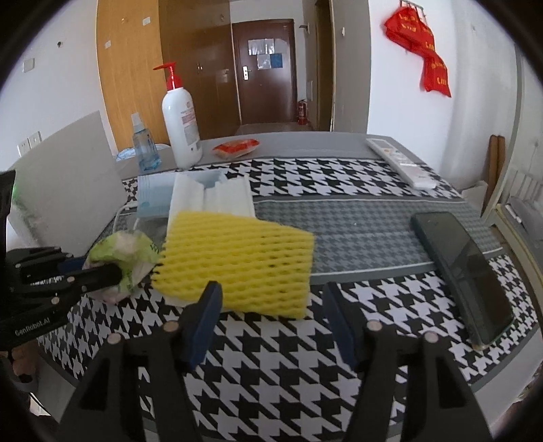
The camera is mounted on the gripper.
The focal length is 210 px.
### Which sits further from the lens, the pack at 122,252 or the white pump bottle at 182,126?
The farther one is the white pump bottle.

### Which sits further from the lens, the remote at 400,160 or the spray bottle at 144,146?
The farther one is the spray bottle.

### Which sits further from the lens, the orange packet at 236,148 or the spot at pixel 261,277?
The farther one is the orange packet at 236,148.

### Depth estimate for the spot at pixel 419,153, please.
114.0 centimetres.

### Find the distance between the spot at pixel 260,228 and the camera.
I'd estimate 15.4 centimetres.

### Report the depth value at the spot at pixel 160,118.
That's 113.7 centimetres.

